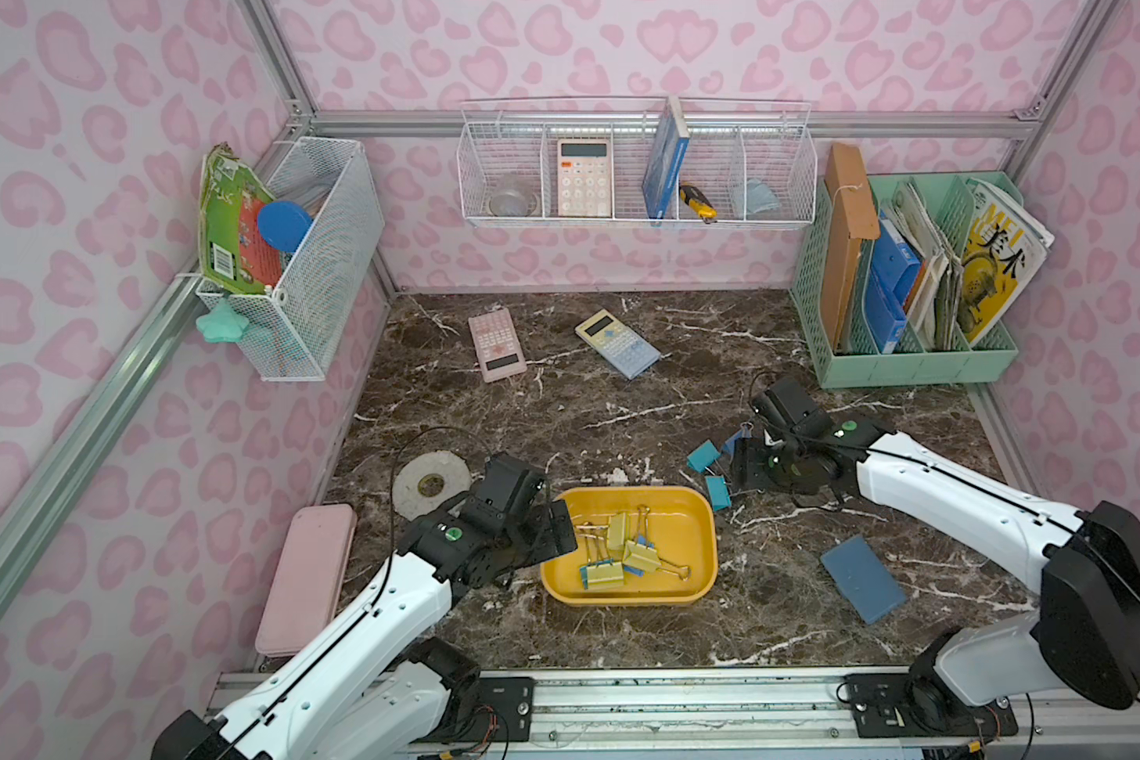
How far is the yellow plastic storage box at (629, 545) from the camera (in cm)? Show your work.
Real span: about 17.3 cm
Opposite edges: (629, 485), (629, 605)
Apparent span = 605 - 485 = 120 px
Focal length: about 590 px
Distance = focal length * real span / apparent span = 590 * 17.3 / 120 = 85.1 cm
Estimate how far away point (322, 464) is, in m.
1.034
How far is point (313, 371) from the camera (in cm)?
80.9
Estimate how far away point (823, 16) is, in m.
0.874
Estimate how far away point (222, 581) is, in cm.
79.4
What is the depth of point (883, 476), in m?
0.562
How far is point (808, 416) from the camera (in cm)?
67.2
